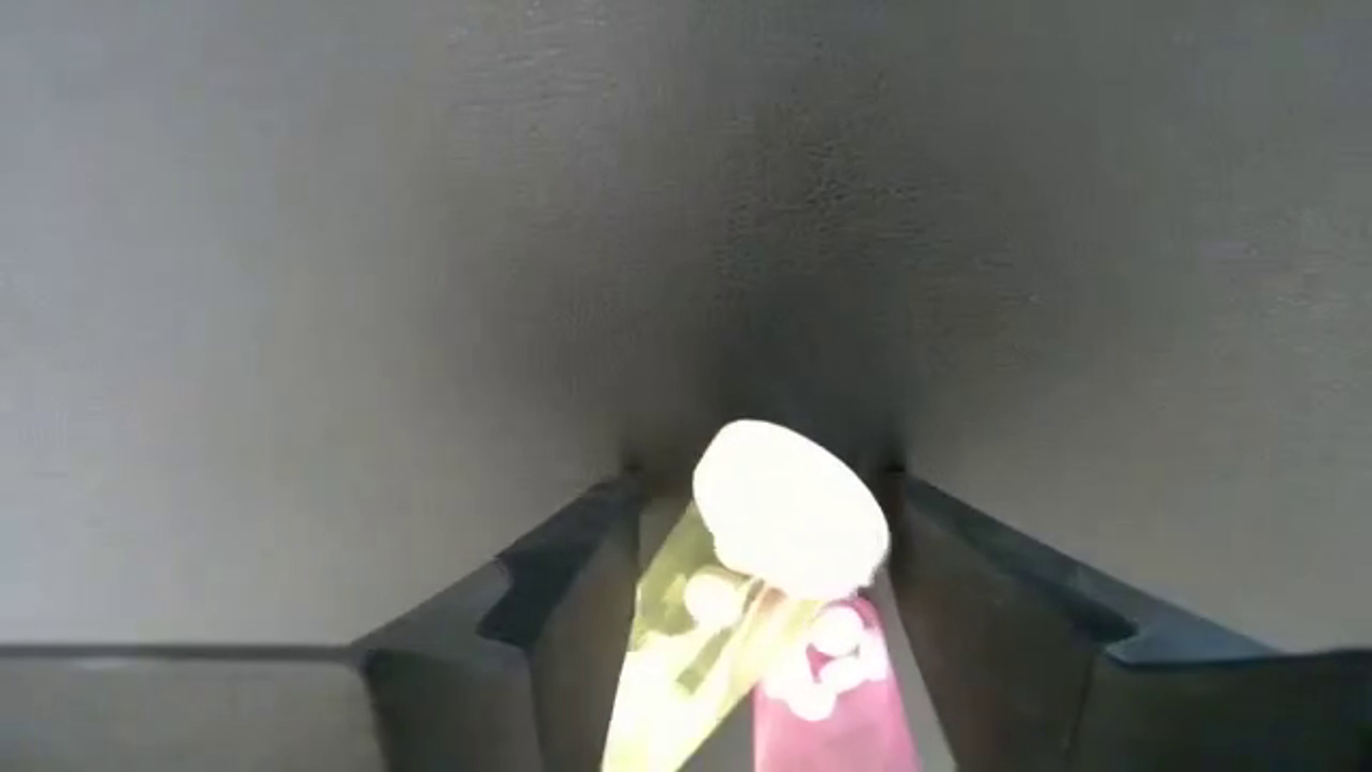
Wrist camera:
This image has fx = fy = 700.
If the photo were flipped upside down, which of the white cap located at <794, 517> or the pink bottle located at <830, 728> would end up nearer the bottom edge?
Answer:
the white cap
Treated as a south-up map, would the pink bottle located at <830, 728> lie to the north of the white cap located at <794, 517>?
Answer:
yes
